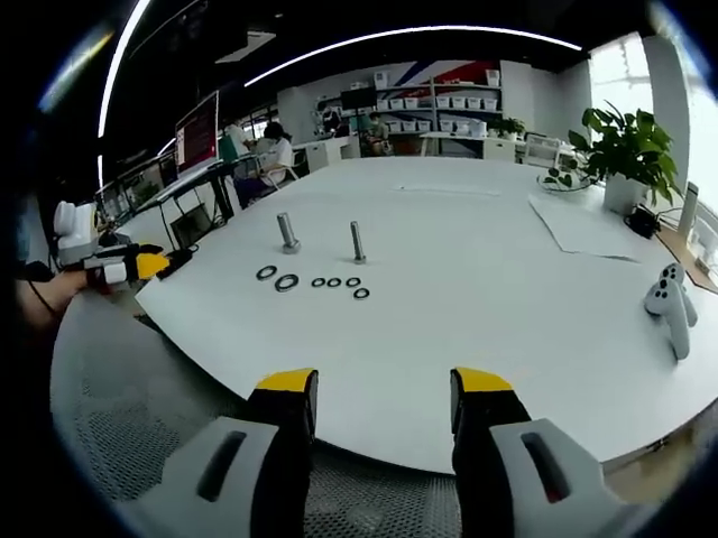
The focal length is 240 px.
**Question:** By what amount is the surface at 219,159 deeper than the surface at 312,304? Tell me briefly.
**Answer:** 0.30 metres more distance.

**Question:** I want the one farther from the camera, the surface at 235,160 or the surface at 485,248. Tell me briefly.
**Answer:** I'd go with the surface at 235,160.

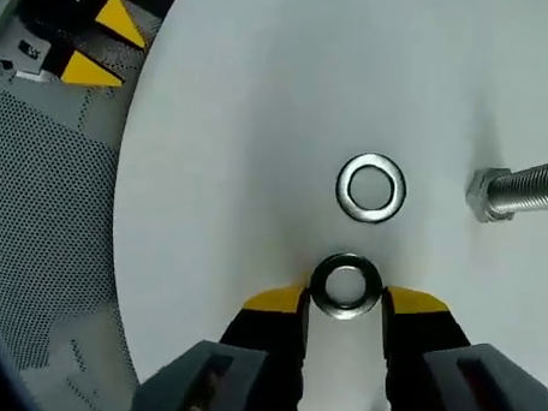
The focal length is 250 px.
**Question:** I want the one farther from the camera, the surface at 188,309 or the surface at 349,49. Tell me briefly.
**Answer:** I'd go with the surface at 188,309.

